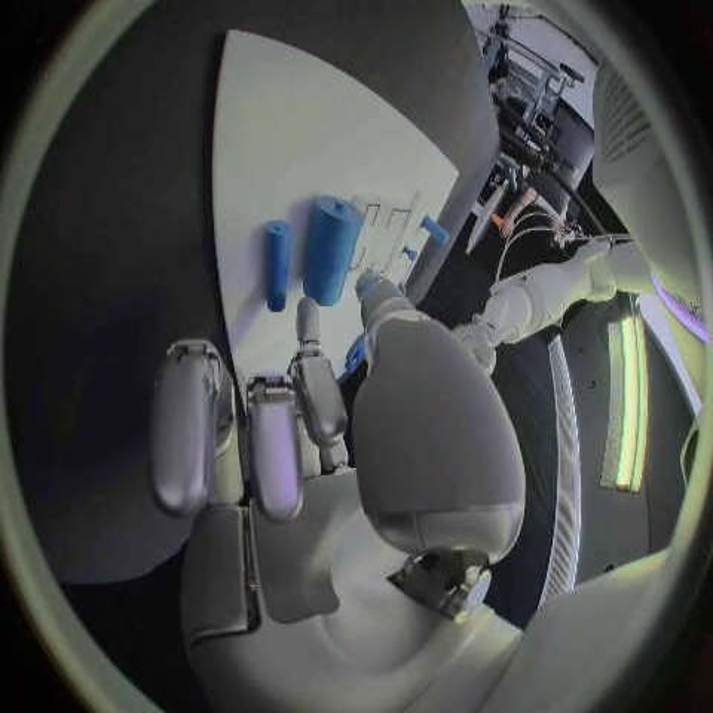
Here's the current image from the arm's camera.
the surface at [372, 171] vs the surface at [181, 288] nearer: The surface at [181, 288]
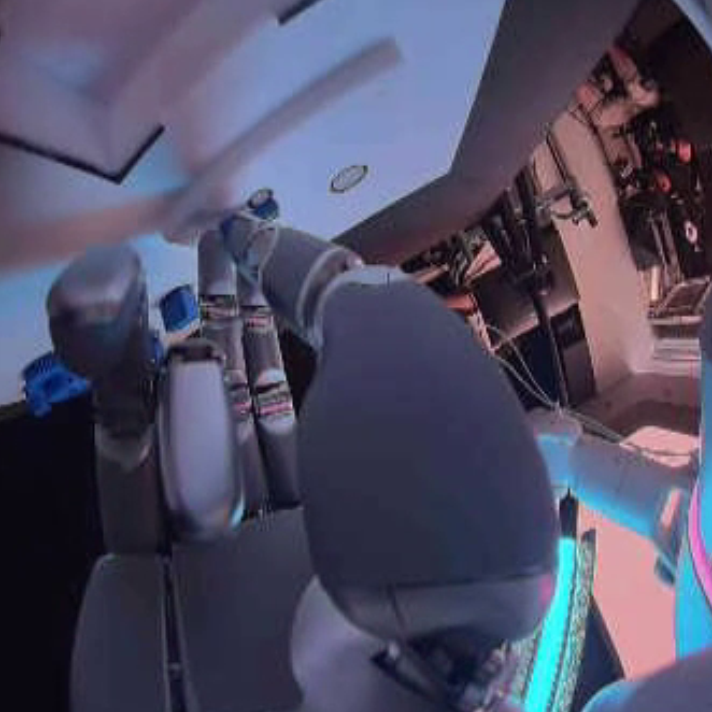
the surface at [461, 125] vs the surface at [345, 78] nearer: The surface at [345, 78]
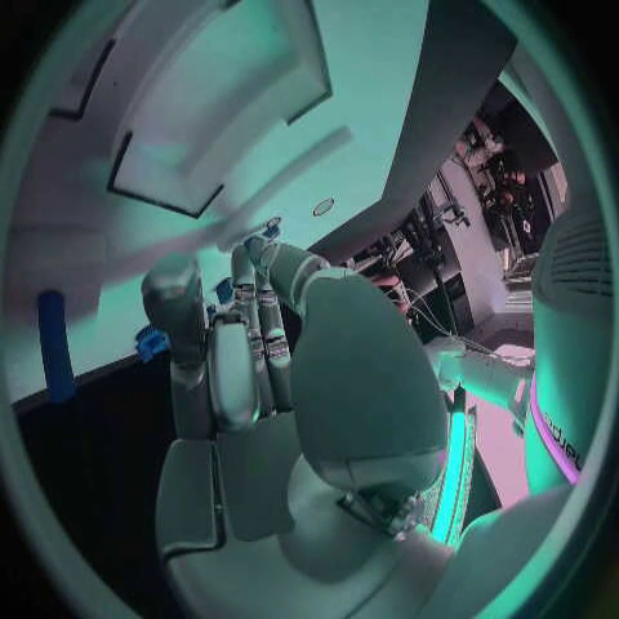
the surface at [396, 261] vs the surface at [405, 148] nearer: The surface at [405, 148]
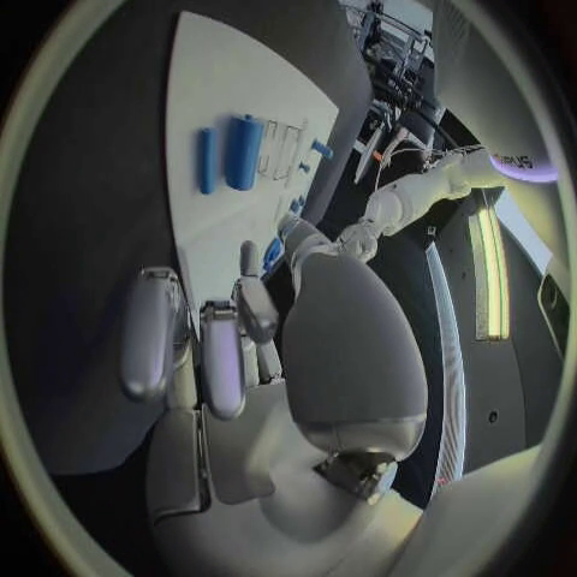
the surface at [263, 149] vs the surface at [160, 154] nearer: The surface at [160, 154]
